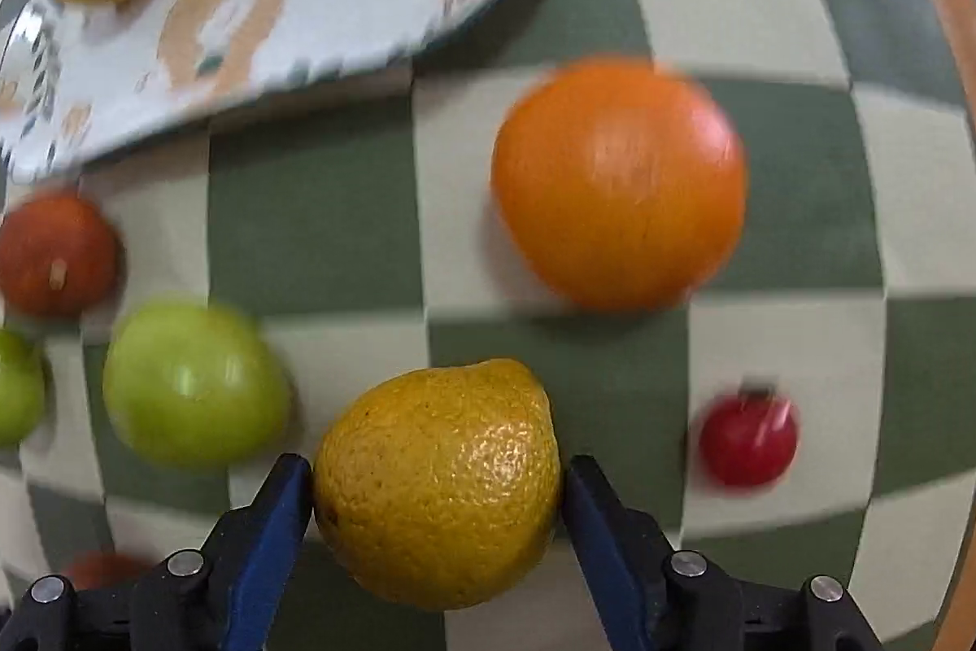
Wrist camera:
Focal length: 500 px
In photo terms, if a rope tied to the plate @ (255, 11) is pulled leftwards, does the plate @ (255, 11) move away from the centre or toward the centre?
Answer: Away from the centre
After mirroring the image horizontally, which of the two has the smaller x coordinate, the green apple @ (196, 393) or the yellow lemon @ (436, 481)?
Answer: The yellow lemon
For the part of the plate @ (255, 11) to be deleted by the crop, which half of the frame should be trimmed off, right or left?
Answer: Left
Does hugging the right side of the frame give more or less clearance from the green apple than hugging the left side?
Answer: More
